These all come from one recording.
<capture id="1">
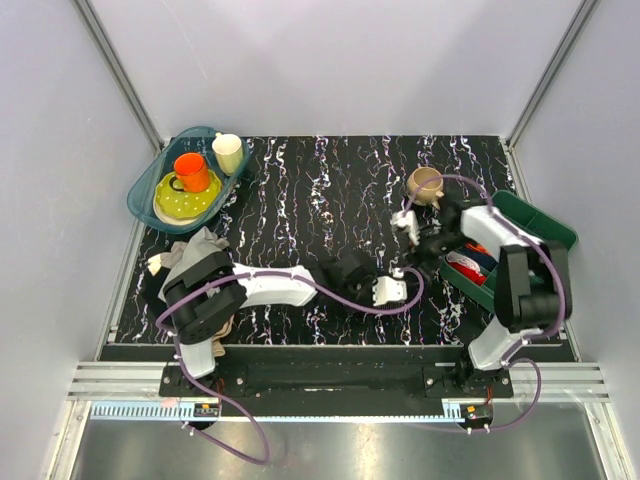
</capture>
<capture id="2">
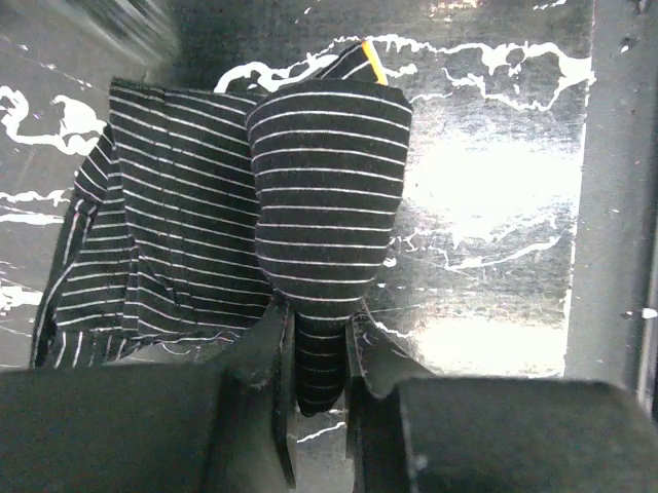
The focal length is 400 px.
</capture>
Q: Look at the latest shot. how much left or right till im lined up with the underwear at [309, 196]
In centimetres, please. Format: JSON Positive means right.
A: {"right_cm": -0.4}
